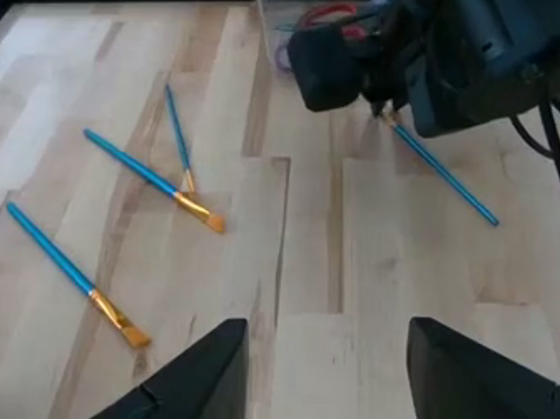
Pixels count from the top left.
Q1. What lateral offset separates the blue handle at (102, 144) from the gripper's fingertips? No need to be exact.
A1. 0.17 m to the left

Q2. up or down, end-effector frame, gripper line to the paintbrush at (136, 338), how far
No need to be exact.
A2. 0.12 m down

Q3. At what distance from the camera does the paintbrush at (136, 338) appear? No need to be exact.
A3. roughly 0.35 m

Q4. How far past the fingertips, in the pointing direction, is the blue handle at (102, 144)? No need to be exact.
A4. roughly 0.38 m

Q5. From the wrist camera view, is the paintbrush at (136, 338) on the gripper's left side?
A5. yes

